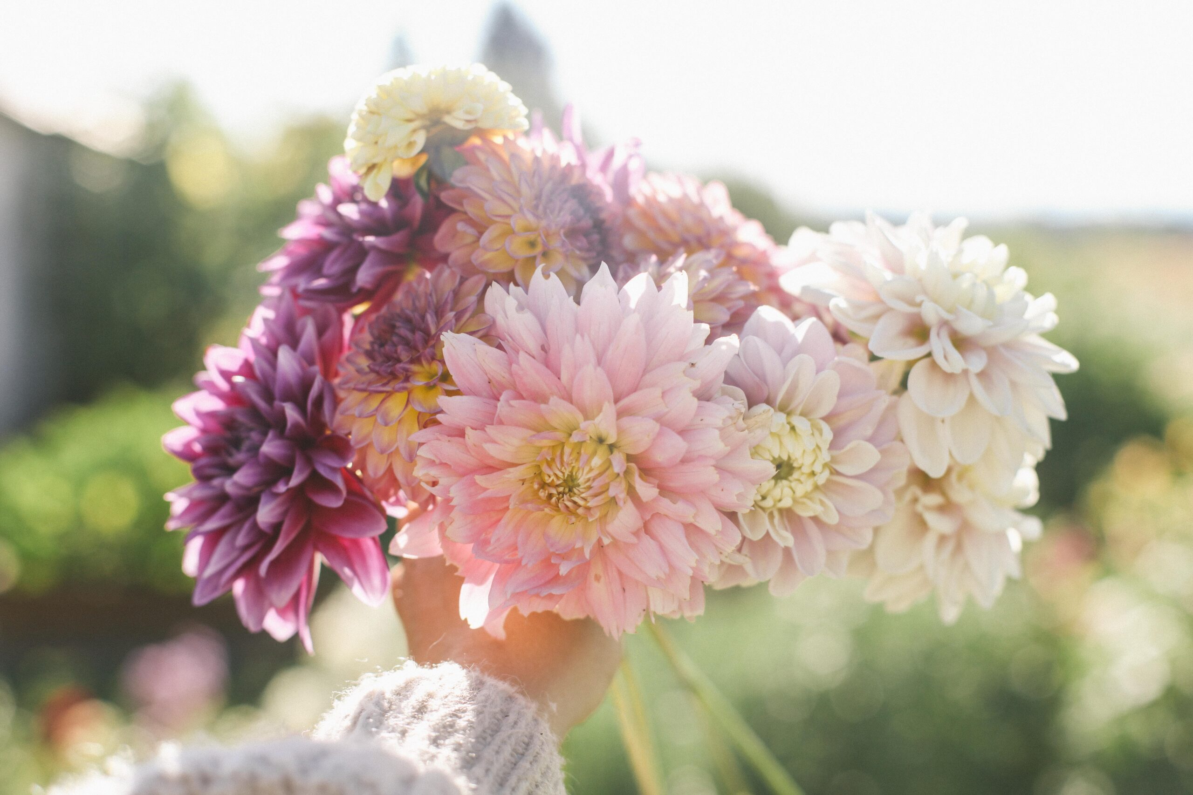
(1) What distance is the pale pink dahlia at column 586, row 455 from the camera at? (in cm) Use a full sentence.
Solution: The distance between the lens and the pale pink dahlia at column 586, row 455 is 30.9 cm.
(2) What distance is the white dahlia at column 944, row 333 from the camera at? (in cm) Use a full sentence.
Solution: The distance between the lens and the white dahlia at column 944, row 333 is 34.9 cm.
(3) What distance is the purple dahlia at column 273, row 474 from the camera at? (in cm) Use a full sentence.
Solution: The distance between the lens and the purple dahlia at column 273, row 474 is 35.3 cm.
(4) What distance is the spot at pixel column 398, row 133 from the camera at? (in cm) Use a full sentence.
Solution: The distance between the lens and the spot at pixel column 398, row 133 is 34.5 cm.
